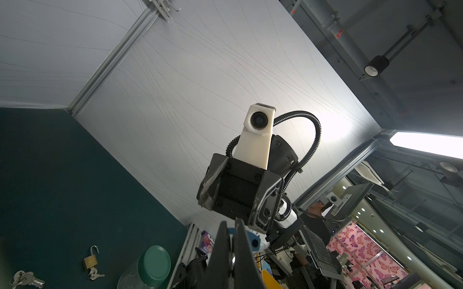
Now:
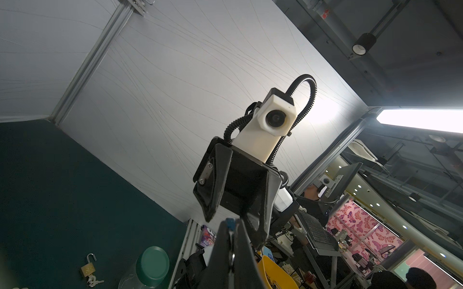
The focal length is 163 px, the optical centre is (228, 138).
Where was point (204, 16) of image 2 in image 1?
[225, 25]
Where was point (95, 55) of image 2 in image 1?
[118, 53]
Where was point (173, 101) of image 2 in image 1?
[187, 103]
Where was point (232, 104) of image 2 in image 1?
[244, 111]
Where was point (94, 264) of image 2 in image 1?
[96, 257]
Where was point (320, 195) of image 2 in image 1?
[325, 213]
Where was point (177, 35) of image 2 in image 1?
[198, 41]
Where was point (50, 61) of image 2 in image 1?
[76, 55]
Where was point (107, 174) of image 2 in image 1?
[116, 169]
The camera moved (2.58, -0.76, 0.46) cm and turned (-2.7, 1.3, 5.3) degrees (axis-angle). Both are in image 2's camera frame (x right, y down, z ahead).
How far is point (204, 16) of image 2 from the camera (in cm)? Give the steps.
In image 1: (225, 25)
Lens distortion: small, but non-square pixels can throw off triangulation
Estimated depth ≈ 65.8 cm
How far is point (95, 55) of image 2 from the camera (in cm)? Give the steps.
In image 1: (118, 53)
Lens distortion: small, but non-square pixels can throw off triangulation
Estimated depth ≈ 65.4 cm
